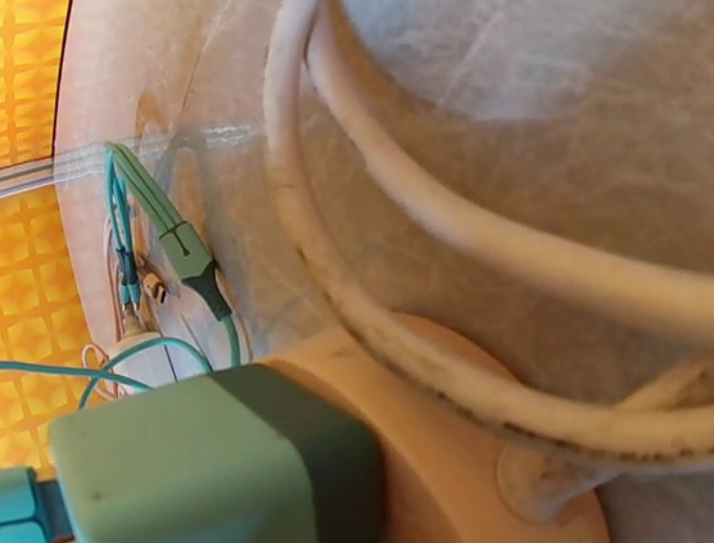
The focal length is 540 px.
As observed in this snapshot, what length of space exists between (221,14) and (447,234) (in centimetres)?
11.1

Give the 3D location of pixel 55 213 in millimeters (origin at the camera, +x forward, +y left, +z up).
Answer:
(735, 465, 96)

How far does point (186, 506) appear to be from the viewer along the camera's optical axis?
0.197ft

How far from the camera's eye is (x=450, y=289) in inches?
3.96

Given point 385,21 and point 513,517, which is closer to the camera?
point 513,517

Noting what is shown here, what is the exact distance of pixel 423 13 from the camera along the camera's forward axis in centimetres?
8.8

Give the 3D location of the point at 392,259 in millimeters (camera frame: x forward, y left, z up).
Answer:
(112, -7, 2)

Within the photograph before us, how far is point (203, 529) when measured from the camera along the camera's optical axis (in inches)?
2.36

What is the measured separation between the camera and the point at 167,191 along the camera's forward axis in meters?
0.227

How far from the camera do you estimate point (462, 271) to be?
97 mm

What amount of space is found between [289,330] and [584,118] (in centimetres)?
11.1

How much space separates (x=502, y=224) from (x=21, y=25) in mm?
544

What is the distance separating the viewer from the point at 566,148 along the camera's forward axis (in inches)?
2.87

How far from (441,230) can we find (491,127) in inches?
0.77

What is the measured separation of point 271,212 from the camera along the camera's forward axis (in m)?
0.151

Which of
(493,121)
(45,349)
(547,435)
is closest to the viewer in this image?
(547,435)

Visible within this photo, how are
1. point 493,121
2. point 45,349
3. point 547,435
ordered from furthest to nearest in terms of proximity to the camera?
point 45,349 > point 493,121 > point 547,435

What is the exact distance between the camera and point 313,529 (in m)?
0.070

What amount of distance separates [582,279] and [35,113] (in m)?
0.716

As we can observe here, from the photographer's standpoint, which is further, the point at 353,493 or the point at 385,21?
the point at 385,21

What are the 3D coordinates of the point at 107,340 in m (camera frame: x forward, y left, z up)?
(0.546, 0.275, -0.073)
